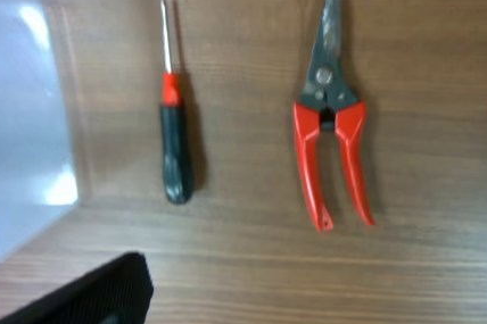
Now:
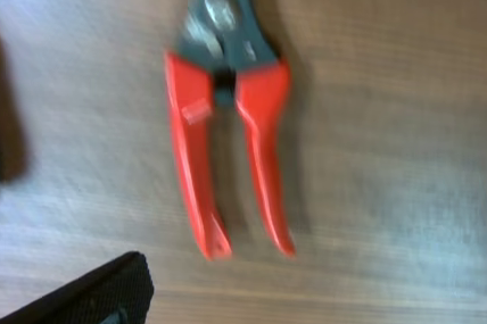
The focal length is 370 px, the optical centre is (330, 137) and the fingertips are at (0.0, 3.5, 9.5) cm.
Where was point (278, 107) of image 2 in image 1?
[360, 129]
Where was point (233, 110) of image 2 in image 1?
[333, 134]
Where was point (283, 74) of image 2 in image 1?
[362, 108]
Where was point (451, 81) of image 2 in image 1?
[469, 102]
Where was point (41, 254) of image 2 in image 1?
[210, 237]
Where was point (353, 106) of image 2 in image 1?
[405, 124]
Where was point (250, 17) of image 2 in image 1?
[340, 77]
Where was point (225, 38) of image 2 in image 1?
[326, 91]
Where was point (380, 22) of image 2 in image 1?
[418, 70]
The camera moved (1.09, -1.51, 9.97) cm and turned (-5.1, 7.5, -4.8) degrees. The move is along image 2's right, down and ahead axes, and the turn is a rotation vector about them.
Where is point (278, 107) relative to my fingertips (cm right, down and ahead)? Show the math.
In image 1: (360, 129)
Lens distortion: small
Corrected for the turn = (360, 129) rotated by (5.1, -7.5, 4.8) degrees = (313, 96)
Shift in x = 313 − 278 = 35 px
Pixels from centre = 313 − 330 = -17 px
Depth = (focal length × move right − pixels from centre × move ahead) ÷ shift = (370 × 1.09 − (-17) × 9.97) ÷ 35 = (403.3 − (-169.49)) ÷ 35 = 572.79 ÷ 35 = 16.4 cm
Right of the camera = (x − centre x) × depth ÷ focal length = (278 − 330) × 16.4 ÷ 370 = -2.3 cm
Down from the camera = (y − centre y) × depth ÷ focal length = (107 − 137) × 16.4 ÷ 370 = -1.3 cm
Offset = (right, down, depth) − fingertips = (-2.3, -1.3, 16.4) − (0.0, 3.5, 9.5) = (-2.3, -4.8, 6.9) cm
Is that point where the fingertips would close? no
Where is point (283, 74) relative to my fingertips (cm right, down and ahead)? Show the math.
In image 1: (362, 108)
Lens distortion: small
Corrected for the turn = (362, 108) rotated by (5.1, -7.5, 4.8) degrees = (317, 75)
Shift in x = 317 − 283 = 34 px
Pixels from centre = 317 − 330 = -13 px
Depth = (focal length × move right − pixels from centre × move ahead) ÷ shift = (370 × 1.09 − (-13) × 9.97) ÷ 34 = (403.3 − (-129.61)) ÷ 34 = 532.91 ÷ 34 = 15.7 cm
Right of the camera = (x − centre x) × depth ÷ focal length = (283 − 330) × 15.7 ÷ 370 = -2.0 cm
Down from the camera = (y − centre y) × depth ÷ focal length = (74 − 137) × 15.7 ÷ 370 = -2.7 cm
Offset = (right, down, depth) − fingertips = (-2.0, -2.7, 15.7) − (0.0, 3.5, 9.5) = (-2.0, -6.2, 6.2) cm
Is that point where the fingertips would close? no
